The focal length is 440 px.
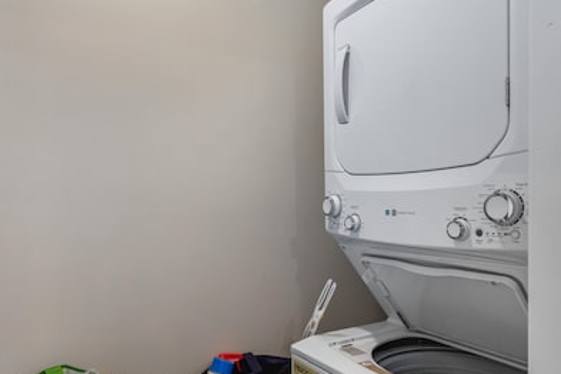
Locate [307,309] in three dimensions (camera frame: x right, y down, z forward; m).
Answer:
(0.14, 0.62, 2.20)

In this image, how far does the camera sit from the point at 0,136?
1.62 metres

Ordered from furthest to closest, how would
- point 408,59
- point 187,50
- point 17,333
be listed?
point 187,50
point 17,333
point 408,59

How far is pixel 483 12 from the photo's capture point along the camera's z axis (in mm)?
1098

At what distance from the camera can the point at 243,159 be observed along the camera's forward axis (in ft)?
6.76

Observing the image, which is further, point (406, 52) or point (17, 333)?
point (17, 333)

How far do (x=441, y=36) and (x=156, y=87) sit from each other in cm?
117

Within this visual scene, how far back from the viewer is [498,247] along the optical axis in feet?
3.37

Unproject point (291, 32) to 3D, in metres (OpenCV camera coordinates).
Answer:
(0.06, -0.75, 2.19)

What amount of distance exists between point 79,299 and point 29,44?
961mm

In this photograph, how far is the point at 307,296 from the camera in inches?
86.7

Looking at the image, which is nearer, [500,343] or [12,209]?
[500,343]

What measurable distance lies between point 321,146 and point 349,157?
2.43 feet

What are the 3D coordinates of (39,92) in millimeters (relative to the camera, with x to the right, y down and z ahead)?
(-886, -346, 1679)

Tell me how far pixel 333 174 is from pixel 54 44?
3.76 ft

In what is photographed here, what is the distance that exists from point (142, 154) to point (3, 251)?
0.61 meters

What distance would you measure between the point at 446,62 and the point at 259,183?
1101 mm

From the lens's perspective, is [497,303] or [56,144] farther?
[56,144]

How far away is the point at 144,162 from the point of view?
6.07 ft

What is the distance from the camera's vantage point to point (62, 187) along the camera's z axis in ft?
5.60

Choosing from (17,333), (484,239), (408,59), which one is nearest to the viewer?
(484,239)

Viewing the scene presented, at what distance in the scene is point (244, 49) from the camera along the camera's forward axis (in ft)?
6.80

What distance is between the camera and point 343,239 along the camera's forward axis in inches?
63.2
